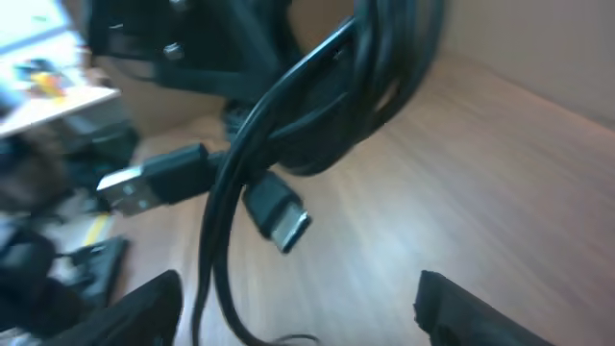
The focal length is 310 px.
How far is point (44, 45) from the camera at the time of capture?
5.746 feet

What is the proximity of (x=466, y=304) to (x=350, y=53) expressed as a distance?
0.229 feet

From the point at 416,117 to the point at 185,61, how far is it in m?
0.500

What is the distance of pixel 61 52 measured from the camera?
172.9cm

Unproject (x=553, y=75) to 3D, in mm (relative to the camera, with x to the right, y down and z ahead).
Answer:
(392, -152, 485)

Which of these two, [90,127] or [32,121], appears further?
[90,127]

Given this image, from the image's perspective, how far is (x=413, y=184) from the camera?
0.443 metres

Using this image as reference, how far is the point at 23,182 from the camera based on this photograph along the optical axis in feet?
6.678

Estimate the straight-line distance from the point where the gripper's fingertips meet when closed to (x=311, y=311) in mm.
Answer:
275

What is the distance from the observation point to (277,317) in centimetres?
34.8

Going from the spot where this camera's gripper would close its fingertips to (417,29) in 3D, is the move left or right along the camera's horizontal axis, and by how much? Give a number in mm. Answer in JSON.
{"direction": "right", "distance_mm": 30}

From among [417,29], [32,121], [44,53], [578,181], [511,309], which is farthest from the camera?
[44,53]

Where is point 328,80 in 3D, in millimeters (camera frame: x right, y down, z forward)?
(7, -27, 92)

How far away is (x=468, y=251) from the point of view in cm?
34.5

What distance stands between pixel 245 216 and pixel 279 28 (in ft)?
1.309

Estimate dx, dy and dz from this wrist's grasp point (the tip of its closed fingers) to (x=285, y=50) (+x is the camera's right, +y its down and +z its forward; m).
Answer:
(-0.007, -0.079, 0.019)

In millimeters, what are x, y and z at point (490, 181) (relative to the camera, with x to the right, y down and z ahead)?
(246, 12, 409)

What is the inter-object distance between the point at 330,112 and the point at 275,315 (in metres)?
0.316

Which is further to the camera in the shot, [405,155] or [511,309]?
[405,155]

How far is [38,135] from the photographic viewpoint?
2.024 metres

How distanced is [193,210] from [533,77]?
62.1cm

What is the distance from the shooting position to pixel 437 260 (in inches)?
13.63

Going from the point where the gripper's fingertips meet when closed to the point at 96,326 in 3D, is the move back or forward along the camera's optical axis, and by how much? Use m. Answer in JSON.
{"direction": "back", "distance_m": 0.035}

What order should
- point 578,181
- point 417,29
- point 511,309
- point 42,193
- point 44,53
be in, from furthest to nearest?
1. point 42,193
2. point 44,53
3. point 578,181
4. point 511,309
5. point 417,29

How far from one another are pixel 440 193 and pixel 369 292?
170 millimetres

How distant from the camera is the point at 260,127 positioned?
97 millimetres

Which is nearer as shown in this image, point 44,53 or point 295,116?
point 295,116
